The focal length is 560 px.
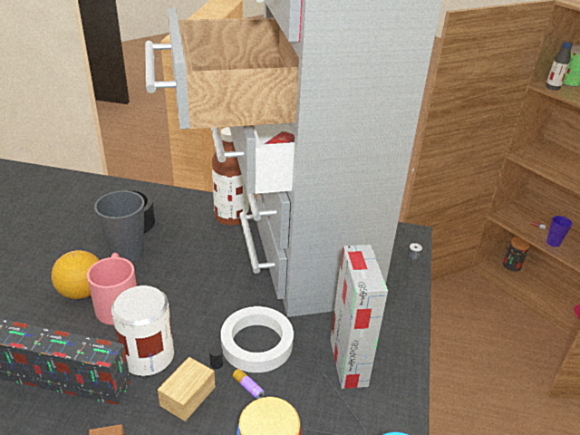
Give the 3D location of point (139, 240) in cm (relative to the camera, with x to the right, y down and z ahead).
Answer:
(-25.9, 4.0, 96.6)

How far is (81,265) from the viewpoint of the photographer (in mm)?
870

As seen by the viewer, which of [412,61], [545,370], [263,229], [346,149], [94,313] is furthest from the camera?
[545,370]

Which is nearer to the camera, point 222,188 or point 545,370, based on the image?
point 222,188

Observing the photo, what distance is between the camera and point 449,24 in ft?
5.011

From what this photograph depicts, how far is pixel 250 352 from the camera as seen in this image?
0.803 m

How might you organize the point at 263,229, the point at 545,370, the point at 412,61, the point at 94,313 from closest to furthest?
the point at 412,61 < the point at 94,313 < the point at 263,229 < the point at 545,370

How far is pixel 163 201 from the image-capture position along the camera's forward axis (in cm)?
113.3

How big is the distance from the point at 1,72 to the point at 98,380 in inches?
78.98

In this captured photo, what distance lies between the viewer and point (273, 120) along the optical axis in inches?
28.00

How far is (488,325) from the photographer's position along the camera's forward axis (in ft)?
6.668

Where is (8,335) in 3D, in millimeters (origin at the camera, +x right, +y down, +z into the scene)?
(-370, 155, 739)

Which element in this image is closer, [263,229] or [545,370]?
[263,229]

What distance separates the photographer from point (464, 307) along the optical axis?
2.101 metres

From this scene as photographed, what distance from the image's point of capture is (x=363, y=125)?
71.4 centimetres

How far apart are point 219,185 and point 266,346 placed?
1.078ft

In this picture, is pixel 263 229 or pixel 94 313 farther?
pixel 263 229

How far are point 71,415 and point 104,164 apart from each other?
190.8cm

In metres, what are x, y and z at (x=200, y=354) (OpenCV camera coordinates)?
(-0.131, 0.202, 0.827)

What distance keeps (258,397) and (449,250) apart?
4.973ft

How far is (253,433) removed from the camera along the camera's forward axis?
588 millimetres

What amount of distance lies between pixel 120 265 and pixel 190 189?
1.068 feet

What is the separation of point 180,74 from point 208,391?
419mm
